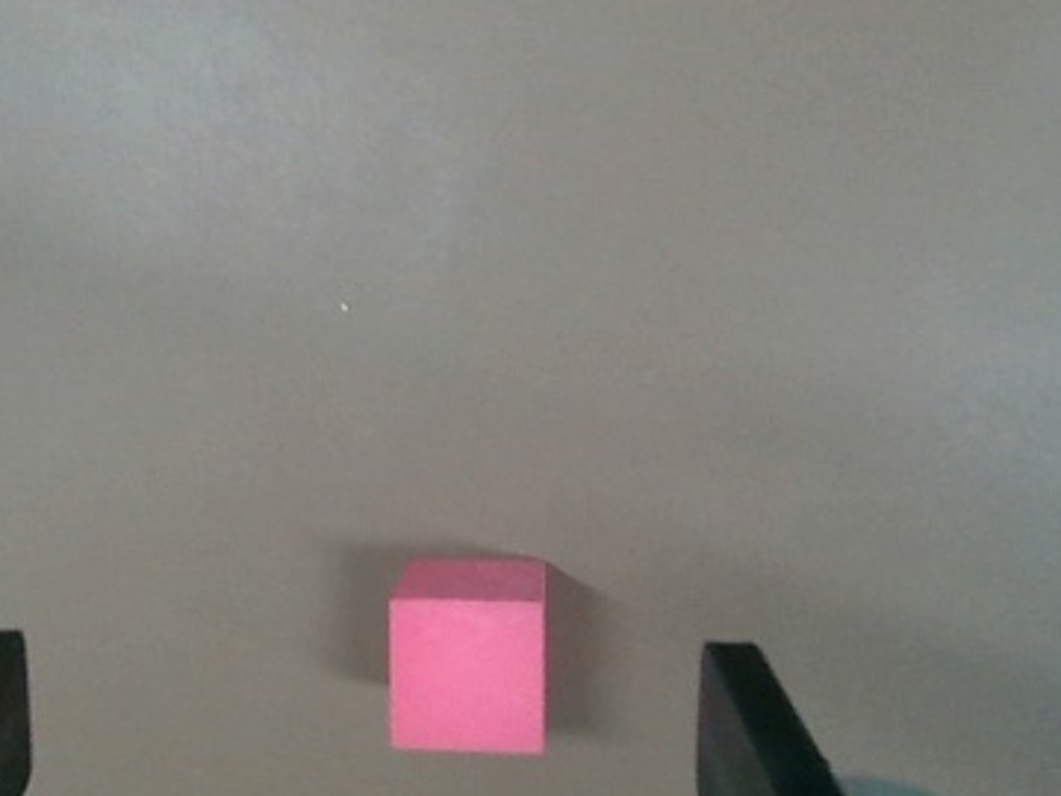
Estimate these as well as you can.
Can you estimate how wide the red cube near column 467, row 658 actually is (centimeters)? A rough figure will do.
I'd estimate 6 cm.
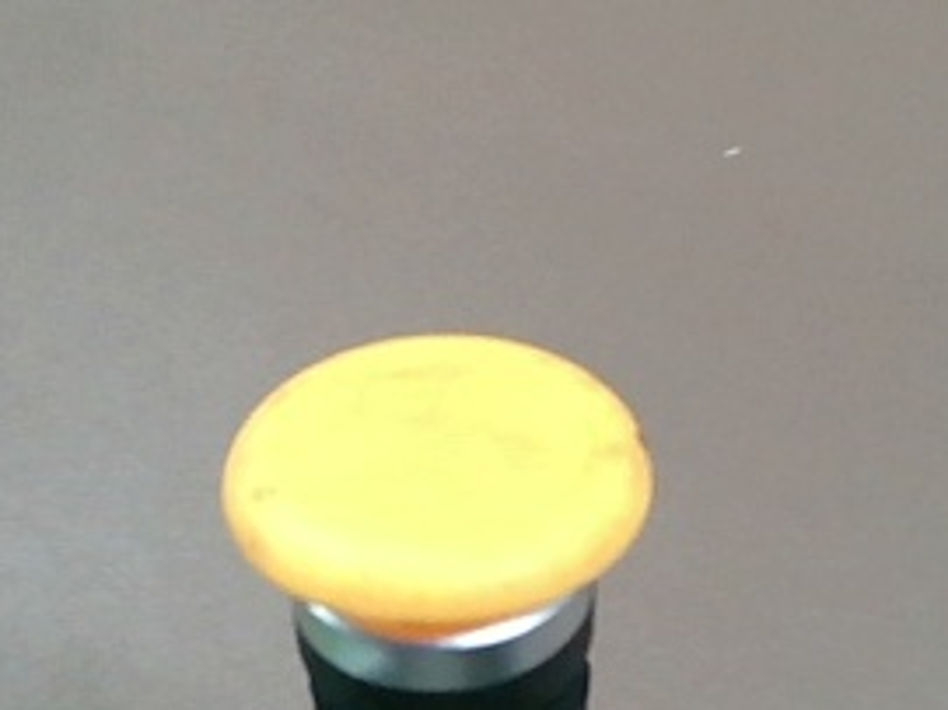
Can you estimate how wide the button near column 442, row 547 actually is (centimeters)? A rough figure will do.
I'd estimate 4 cm.
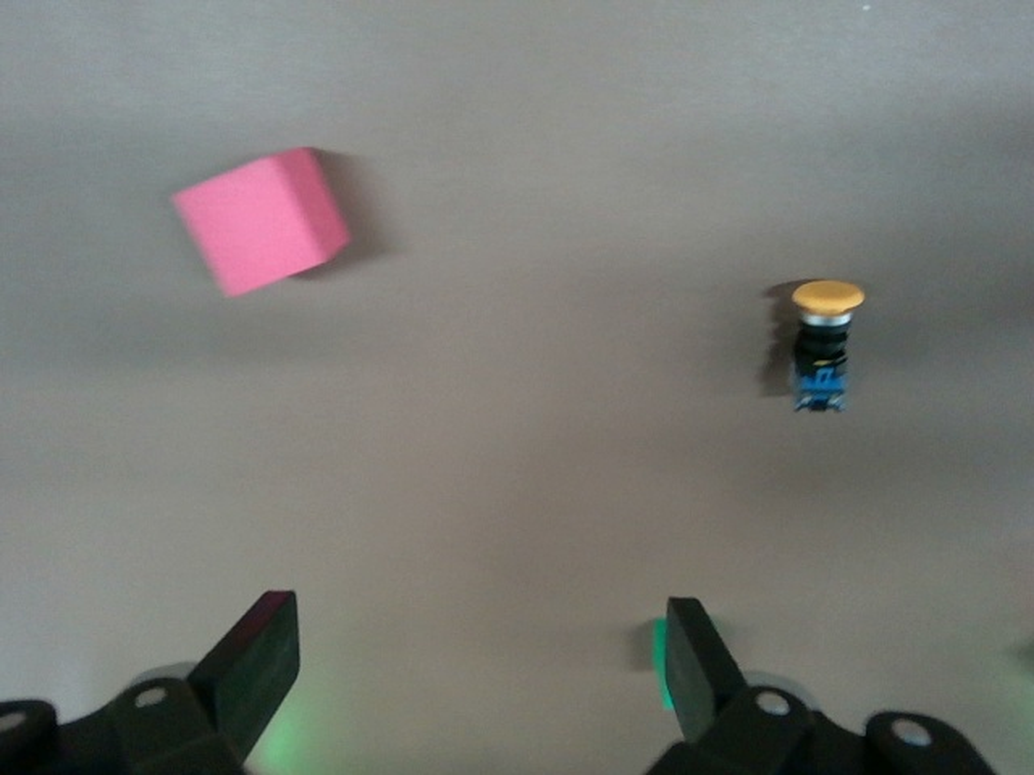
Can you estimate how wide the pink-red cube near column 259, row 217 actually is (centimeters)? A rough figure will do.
I'd estimate 8 cm.
